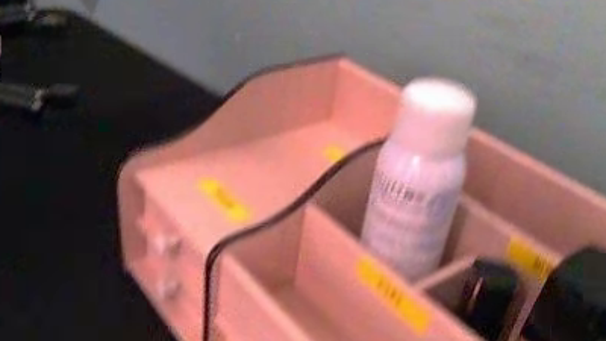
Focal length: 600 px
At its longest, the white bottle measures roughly 0.100 m.
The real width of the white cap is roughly 0.033 m.
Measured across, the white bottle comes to 0.043 m.
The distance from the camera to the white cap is 0.272 m.
